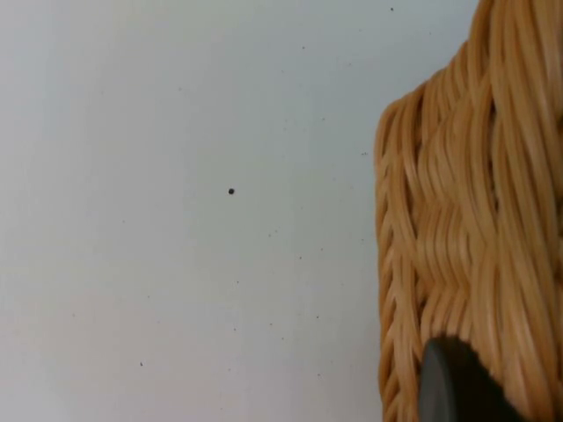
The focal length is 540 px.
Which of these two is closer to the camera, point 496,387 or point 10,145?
point 496,387

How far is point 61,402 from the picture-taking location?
0.598 ft

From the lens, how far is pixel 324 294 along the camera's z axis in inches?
8.57

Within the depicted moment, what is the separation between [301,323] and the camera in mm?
214

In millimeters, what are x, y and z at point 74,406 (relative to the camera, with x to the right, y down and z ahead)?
(-71, 63, 184)

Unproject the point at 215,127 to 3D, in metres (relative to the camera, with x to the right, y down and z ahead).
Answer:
(-0.026, -0.035, 0.205)

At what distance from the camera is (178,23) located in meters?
0.201

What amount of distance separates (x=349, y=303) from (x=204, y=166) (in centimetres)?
8.0

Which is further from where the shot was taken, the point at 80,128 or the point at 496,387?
the point at 80,128

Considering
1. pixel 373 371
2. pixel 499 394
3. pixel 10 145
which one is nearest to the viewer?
pixel 499 394

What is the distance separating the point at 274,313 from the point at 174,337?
1.55 inches

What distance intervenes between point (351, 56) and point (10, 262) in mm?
151

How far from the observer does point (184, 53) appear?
0.202 m

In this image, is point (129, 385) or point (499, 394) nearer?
point (499, 394)

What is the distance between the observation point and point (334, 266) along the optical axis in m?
0.219

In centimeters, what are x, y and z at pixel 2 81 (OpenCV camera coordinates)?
(-9.3, -4.6, 17.9)

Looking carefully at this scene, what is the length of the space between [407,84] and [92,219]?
141 millimetres

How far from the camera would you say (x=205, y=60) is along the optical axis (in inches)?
8.05

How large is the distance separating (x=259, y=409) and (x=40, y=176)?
0.379 ft

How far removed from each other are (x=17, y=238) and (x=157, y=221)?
0.046 meters

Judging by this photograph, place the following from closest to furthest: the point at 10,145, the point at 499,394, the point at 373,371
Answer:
the point at 499,394 → the point at 10,145 → the point at 373,371

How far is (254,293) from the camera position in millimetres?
209

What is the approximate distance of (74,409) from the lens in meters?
0.184
